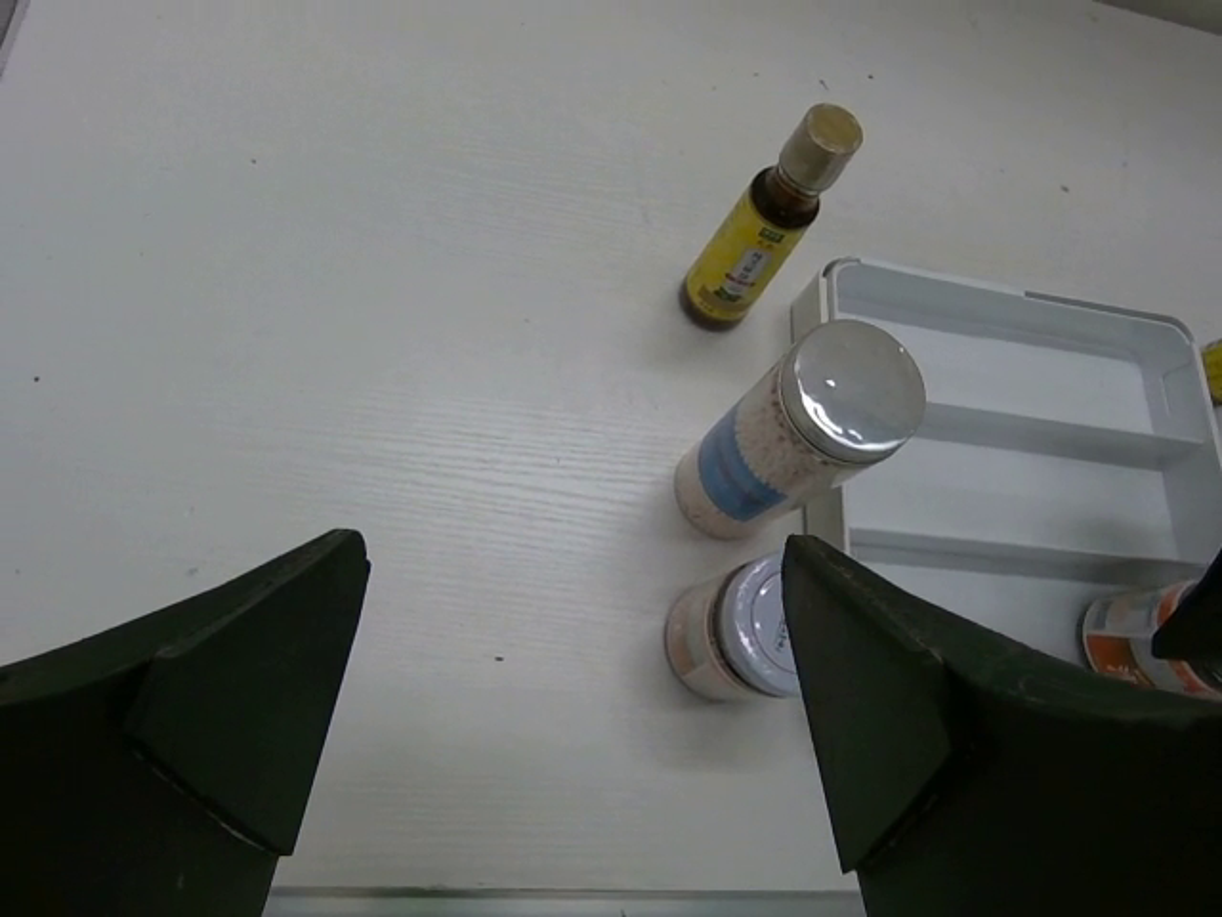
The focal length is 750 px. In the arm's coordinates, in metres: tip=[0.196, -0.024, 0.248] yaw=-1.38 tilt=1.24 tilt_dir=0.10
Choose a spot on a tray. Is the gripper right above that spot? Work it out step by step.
Tray: pixel (1054, 486)
Going straight down, the gripper lands at: (469, 661)
Offset right in the image ≈ 0.361 m
Offset up in the image ≈ 0.115 m
Image right, in the arm's axes = (cos(yaw), sin(yaw)) = (cos(-1.38), sin(-1.38)) = (0.190, -0.982)
Image up, in the arm's axes = (-sin(yaw), cos(yaw)) = (0.982, 0.190)
Move = offset right · image right + offset up · image up = 0.361 · (0.190, -0.982) + 0.115 · (0.982, 0.190) = (0.182, -0.333) m
Target = tip + move = (0.196, -0.024) + (0.182, -0.333) = (0.378, -0.357) m
Distance to move = √(0.182² + (-0.333)²) = 0.379 m
Lined up (within 0.02 m)? 0.379 ≥ 0.02, so no
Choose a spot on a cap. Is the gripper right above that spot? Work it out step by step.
Cap: pixel (850, 381)
Going straight down, the gripper lands at: (469, 661)
Offset right in the image ≈ 0.127 m
Offset up in the image ≈ 0.095 m
Image right, in the arm's axes = (cos(yaw), sin(yaw)) = (cos(-1.38), sin(-1.38)) = (0.190, -0.982)
Image up, in the arm's axes = (-sin(yaw), cos(yaw)) = (0.982, 0.190)
Move = offset right · image right + offset up · image up = 0.127 · (0.190, -0.982) + 0.095 · (0.982, 0.190) = (0.117, -0.107) m
Target = tip + move = (0.196, -0.024) + (0.117, -0.107) = (0.313, -0.131) m
Distance to move = √(0.117² + (-0.107)²) = 0.159 m
Lined up (within 0.02 m)? 0.159 ≥ 0.02, so no
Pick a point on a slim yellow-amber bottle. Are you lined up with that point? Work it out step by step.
Slim yellow-amber bottle: pixel (774, 211)
Going straight down, the gripper lands at: (469, 661)
Offset right in the image ≈ 0.124 m
Offset up in the image ≈ 0.203 m
Image right, in the arm's axes = (cos(yaw), sin(yaw)) = (cos(-1.38), sin(-1.38)) = (0.190, -0.982)
Image up, in the arm's axes = (-sin(yaw), cos(yaw)) = (0.982, 0.190)
Move = offset right · image right + offset up · image up = 0.124 · (0.190, -0.982) + 0.203 · (0.982, 0.190) = (0.223, -0.083) m
Target = tip + move = (0.196, -0.024) + (0.223, -0.083) = (0.419, -0.107) m
Distance to move = √(0.223² + (-0.083)²) = 0.238 m
Lined up (within 0.02 m)? 0.238 ≥ 0.02, so no
